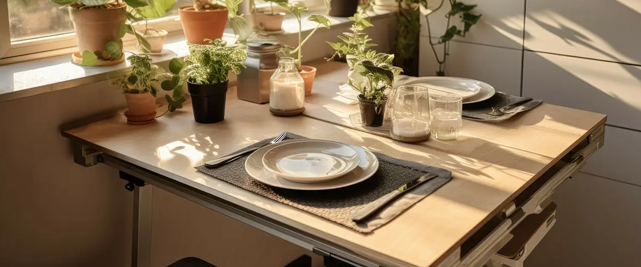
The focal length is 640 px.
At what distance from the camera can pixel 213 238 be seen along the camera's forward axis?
214cm

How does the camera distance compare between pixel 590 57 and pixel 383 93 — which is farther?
pixel 590 57

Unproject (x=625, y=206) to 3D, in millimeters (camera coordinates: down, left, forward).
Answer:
(270, -1132, 2384)

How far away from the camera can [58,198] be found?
5.49ft

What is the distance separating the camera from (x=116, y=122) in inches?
68.6

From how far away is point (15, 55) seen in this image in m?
1.83

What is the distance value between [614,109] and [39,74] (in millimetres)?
1923

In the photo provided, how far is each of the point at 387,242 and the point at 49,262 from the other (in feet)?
3.36

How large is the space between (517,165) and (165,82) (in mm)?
964

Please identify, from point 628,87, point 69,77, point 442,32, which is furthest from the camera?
point 442,32

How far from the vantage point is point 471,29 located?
2.70 meters

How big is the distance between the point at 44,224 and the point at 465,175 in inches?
42.0

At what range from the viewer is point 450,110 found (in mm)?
1647

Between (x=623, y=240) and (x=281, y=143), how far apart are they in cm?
157

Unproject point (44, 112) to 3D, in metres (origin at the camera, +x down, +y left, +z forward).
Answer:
(-0.05, 0.69, 1.61)

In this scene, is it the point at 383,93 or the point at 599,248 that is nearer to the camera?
the point at 383,93

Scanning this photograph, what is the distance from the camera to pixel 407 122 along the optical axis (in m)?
1.64

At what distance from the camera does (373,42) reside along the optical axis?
2.76 meters

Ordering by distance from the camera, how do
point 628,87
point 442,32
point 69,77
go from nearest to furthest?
point 69,77, point 628,87, point 442,32

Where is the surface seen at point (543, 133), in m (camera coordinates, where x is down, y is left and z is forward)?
(0.00, -0.59, 1.69)

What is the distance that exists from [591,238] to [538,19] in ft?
2.87

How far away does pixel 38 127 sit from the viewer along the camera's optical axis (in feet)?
5.26
